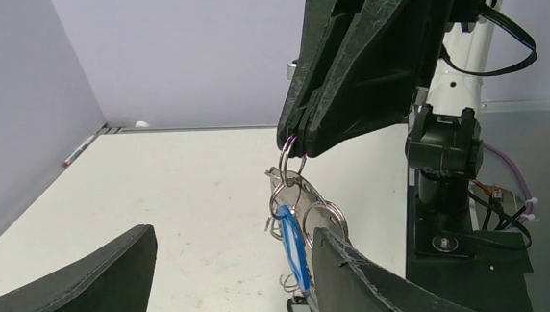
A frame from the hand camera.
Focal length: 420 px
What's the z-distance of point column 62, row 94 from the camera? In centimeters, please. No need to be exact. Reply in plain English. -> The depth of point column 62, row 94 is 94 centimeters.
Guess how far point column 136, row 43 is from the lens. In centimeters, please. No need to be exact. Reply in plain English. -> The camera is separated from point column 136, row 43 by 93 centimeters.
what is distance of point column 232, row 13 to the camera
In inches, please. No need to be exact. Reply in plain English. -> The camera sees point column 232, row 13 at a depth of 33 inches.
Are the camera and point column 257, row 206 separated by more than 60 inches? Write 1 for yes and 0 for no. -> 0
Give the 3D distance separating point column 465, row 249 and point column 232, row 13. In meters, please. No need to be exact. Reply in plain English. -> Measured in 3D, the distance from point column 465, row 249 to point column 232, row 13 is 0.59 meters.
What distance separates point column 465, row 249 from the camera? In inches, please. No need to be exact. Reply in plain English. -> The estimated depth of point column 465, row 249 from the camera is 21 inches.
